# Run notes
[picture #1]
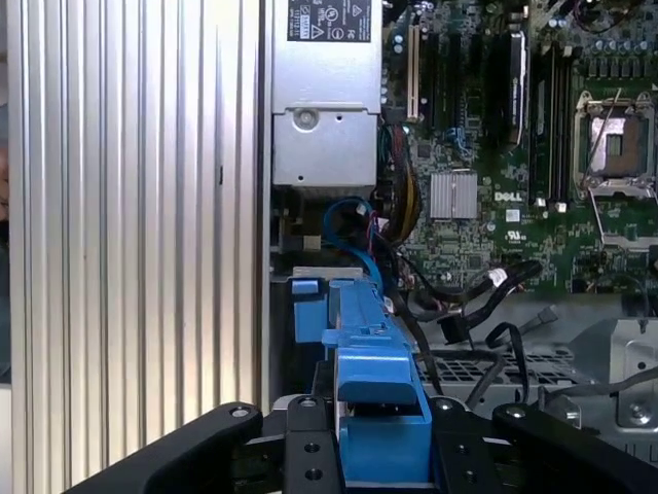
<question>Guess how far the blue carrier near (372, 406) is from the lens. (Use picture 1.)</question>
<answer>It's roughly 0.106 m from the lens.</answer>
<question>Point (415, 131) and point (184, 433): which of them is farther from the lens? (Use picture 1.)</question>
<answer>Looks like point (415, 131).</answer>
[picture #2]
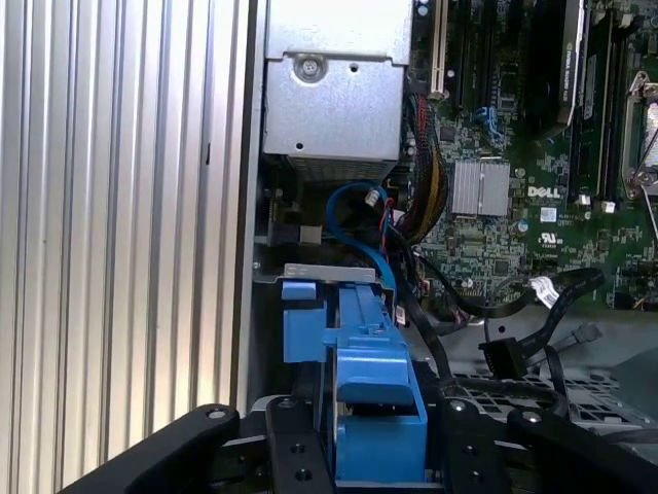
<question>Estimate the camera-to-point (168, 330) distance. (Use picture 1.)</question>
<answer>Close to 0.421 m.</answer>
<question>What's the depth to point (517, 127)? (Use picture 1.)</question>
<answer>Approximately 0.315 m.</answer>
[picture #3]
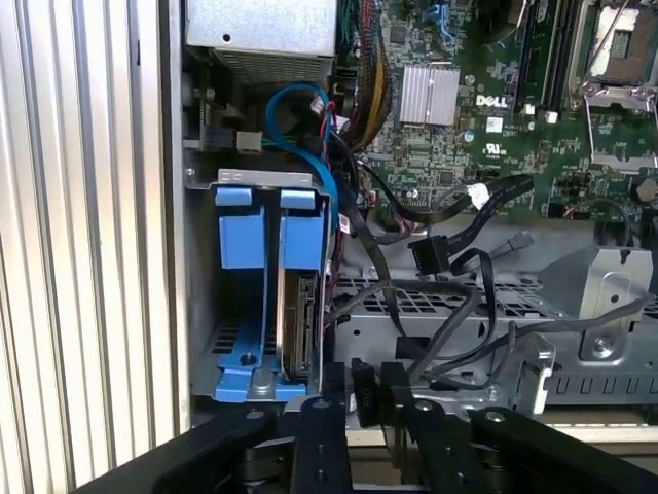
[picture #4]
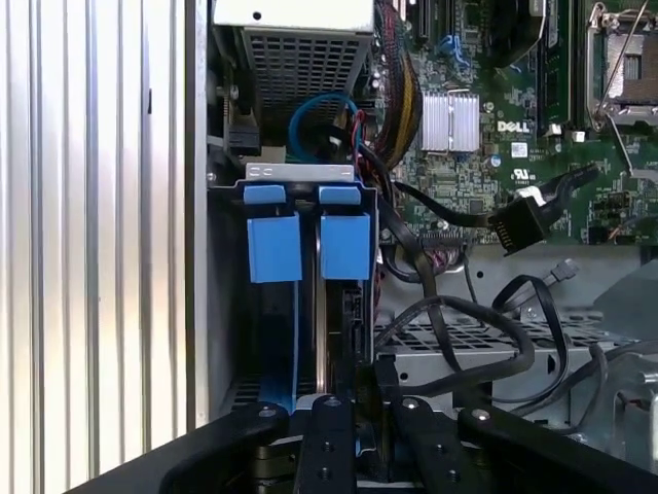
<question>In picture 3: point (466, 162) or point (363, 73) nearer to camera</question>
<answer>Point (363, 73) is closer.</answer>
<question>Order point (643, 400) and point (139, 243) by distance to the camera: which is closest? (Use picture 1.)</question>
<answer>It looks like point (643, 400) is nearer.</answer>
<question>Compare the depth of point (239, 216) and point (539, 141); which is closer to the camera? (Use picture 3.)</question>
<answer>It's point (239, 216).</answer>
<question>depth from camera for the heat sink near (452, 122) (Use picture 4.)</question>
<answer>Depth: 0.302 m.</answer>
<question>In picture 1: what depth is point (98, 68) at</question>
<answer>About 0.412 m from the camera.</answer>
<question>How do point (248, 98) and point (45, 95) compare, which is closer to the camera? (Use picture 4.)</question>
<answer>Point (248, 98) is closer.</answer>
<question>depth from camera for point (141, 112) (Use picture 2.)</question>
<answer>It's about 0.354 m away.</answer>
